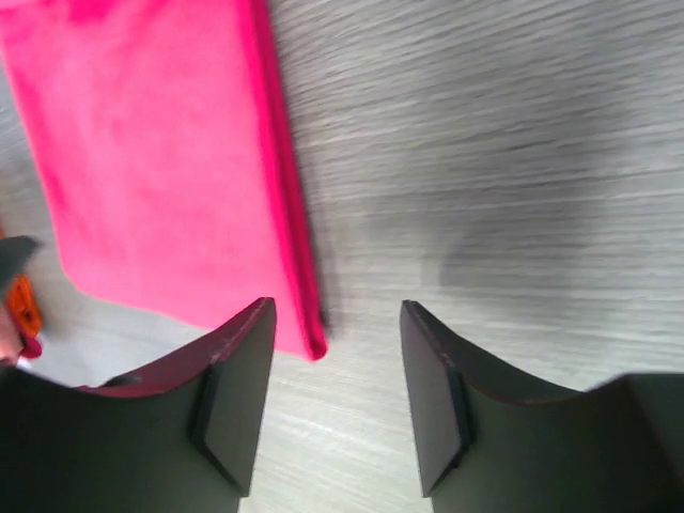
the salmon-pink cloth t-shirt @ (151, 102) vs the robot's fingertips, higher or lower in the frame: higher
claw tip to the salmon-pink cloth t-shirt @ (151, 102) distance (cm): 12.5
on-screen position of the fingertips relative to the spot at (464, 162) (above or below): below
